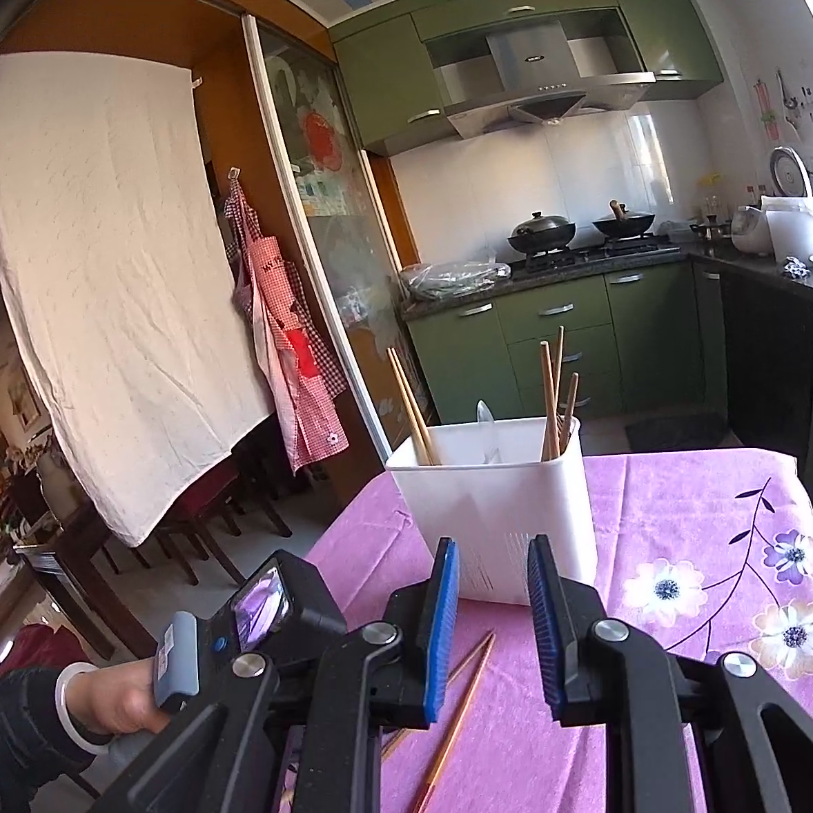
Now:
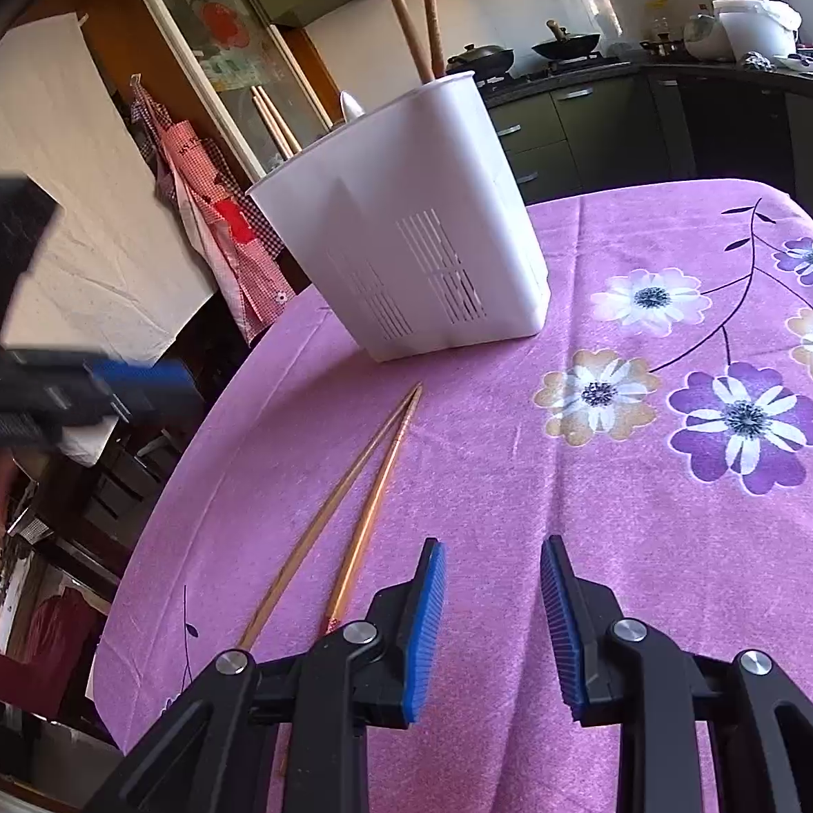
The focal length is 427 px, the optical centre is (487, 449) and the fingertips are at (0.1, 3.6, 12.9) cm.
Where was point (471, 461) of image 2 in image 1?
[531, 700]
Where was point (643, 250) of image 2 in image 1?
[669, 538]
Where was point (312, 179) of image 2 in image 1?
[450, 488]
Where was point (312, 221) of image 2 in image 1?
[441, 509]
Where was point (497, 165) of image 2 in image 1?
[584, 503]
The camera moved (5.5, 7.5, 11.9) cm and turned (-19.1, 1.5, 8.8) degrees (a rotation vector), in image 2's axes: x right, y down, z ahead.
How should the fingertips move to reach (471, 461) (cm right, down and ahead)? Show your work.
Same point in image 1: (531, 700)
Lens distortion: too large to triangulate
Depth ≈ 20.9 cm
Right of the camera = (x − centre x) × depth / focal length = (471 − 487) × 20.9 / 427 = -0.8 cm
Down from the camera = (y − centre y) × depth / focal length = (461 − 449) × 20.9 / 427 = 0.6 cm
From the fingertips = (right, down, depth) − fingertips = (-0.8, 0.6, 20.9) − (0.1, 3.6, 12.9) = (-0.9, -3.0, 8.0) cm
Between the fingers? no
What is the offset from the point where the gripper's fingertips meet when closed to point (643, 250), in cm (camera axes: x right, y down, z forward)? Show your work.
Same point in image 1: (669, 538)
Lens distortion: too large to triangulate
Depth ≈ 27.2 cm
Right of the camera ≈ 11.4 cm
Down from the camera ≈ -14.5 cm
From the fingertips = (right, down, depth) − fingertips = (11.4, -14.5, 27.2) − (0.1, 3.6, 12.9) = (11.3, -18.1, 14.3) cm
Between the fingers? no
